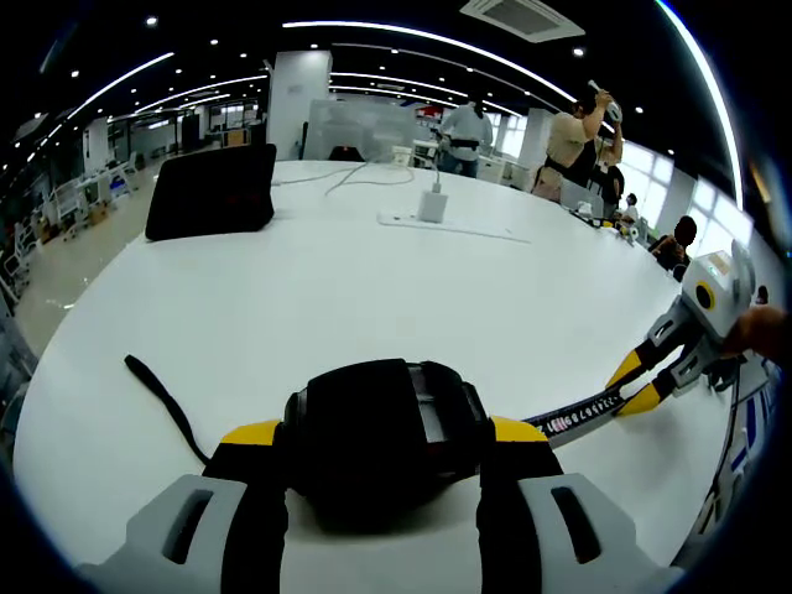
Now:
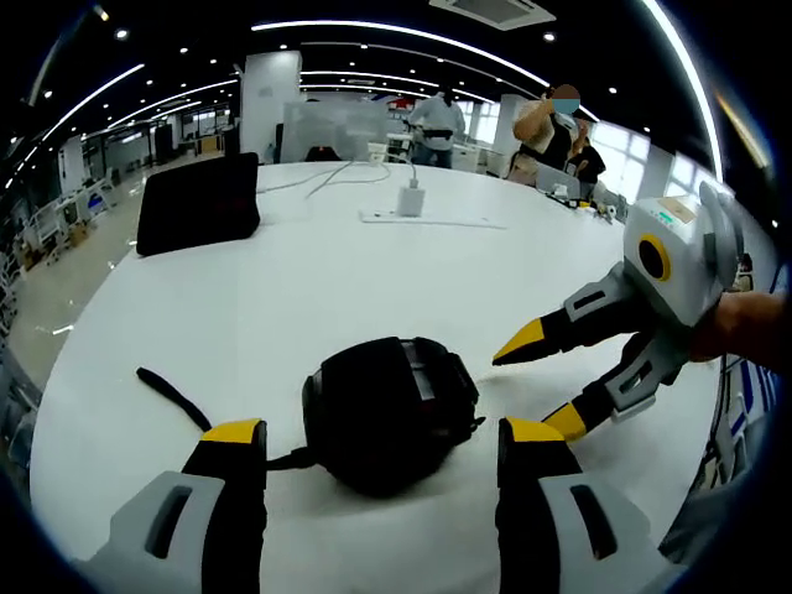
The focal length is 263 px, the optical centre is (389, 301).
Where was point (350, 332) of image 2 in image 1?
[354, 340]
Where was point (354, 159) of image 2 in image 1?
[378, 161]
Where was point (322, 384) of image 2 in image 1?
[307, 404]
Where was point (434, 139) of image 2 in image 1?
[461, 149]
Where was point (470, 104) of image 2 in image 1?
[498, 117]
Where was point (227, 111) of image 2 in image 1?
[255, 106]
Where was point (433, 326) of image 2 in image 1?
[445, 340]
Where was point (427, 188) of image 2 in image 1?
[450, 194]
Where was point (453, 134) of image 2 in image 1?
[479, 145]
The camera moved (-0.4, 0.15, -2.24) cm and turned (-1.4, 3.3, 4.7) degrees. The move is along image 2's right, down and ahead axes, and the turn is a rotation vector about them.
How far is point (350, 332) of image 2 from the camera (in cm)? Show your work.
Match in image 1: (354, 340)
Lens distortion: small
With the camera's turn undone = (354, 340) rotated by (1.4, -3.3, -4.7) degrees = (342, 337)
Shift in x = 342 - 350 = -8 px, too small to triangulate
Depth by eye ≈ 23.7 cm
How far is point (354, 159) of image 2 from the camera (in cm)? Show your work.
Match in image 1: (378, 161)
Lens distortion: too large to triangulate
Depth by eye ≈ 95.5 cm
